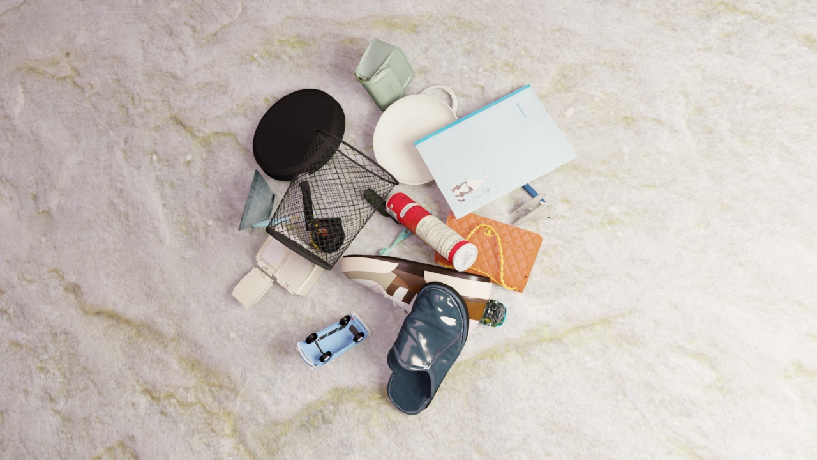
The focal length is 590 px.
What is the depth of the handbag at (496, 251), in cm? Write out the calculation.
Edges: (446, 221), (538, 253)
Actual size across the view ≈ 17.7 cm
Size in the image = sqrt((538 - 446)^2 + (253 - 221)^2) = 97 px
Depth = focal length * actual size / size in the image = 590 * 17.7 / 97 = 107.7 cm
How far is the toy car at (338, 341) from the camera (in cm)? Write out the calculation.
Edges: (302, 358), (364, 322)
Actual size across the view ≈ 13.3 cm
Size in the image = sqrt((364 - 302)^2 + (358 - 322)^2) = 72 px
Depth = focal length * actual size / size in the image = 590 * 13.3 / 72 = 109.0 cm
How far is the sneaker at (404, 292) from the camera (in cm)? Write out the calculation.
Edges: (340, 270), (506, 307)
Actual size across the view ≈ 30.5 cm
Size in the image = sqrt((506 - 340)^2 + (307 - 270)^2) = 170 px
Depth = focal length * actual size / size in the image = 590 * 30.5 / 170 = 105.9 cm
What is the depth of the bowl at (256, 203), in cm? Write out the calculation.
Edges: (257, 170), (240, 230)
Actual size across the view ≈ 13.5 cm
Size in the image = sqrt((257 - 240)^2 + (230 - 170)^2) = 62 px
Depth = focal length * actual size / size in the image = 590 * 13.5 / 62 = 128.5 cm
